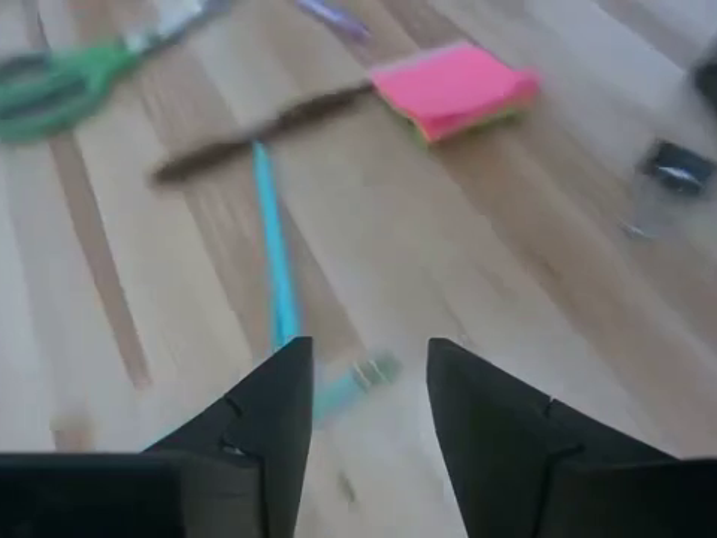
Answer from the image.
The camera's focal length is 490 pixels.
Is the small black clip at (671, 166) less than 10 cm from the camera? Yes or no?
Answer:
no
how far between the surface at (30, 251) and the small black clip at (671, 166)
Give it in centimetres.
Answer:
33.2 cm
Check which of the surface at (539, 437) and the surface at (495, 335) is farther from the camera.
Answer:
the surface at (495, 335)
Tell me how far it is between the surface at (398, 408) and the surface at (284, 286). Give it in centimetres.
Answer:
7.4 cm
What's the z-distance of the surface at (97, 322) from the camera (centimetres)?
Answer:
21.9 cm
From this vantage point, how far off is the surface at (172, 163) (centimetres)?
Answer:
26.2 cm
In terms of distance from the camera, does the surface at (398, 408) exceed the surface at (30, 251)? Yes or no?
Answer:
no
Does the surface at (284, 286) lie beyond 13 cm of the camera? Yes or no?
Answer:
yes
